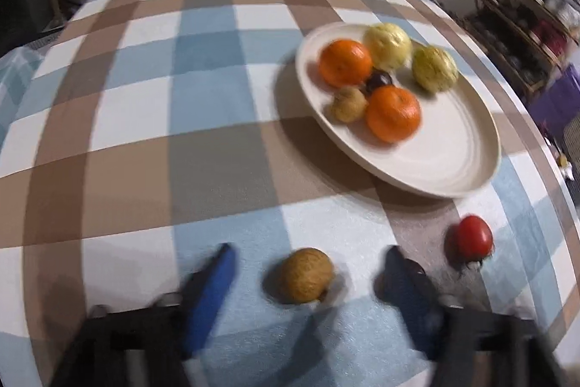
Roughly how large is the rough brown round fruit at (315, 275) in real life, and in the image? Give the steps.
Real span: about 2.4 cm
Opposite edges: (283, 275), (334, 275)
Span in pixels = 334 - 283 = 51 px
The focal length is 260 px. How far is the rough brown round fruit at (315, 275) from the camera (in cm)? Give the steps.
Distance = focal length * real span / span in pixels = 260 * 2.4 / 51 = 12.2 cm
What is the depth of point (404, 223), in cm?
16.7
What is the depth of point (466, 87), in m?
0.235
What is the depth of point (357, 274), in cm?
14.4
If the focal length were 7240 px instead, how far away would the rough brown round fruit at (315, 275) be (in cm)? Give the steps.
Distance = focal length * real span / span in pixels = 7240 * 2.4 / 51 = 340.7 cm
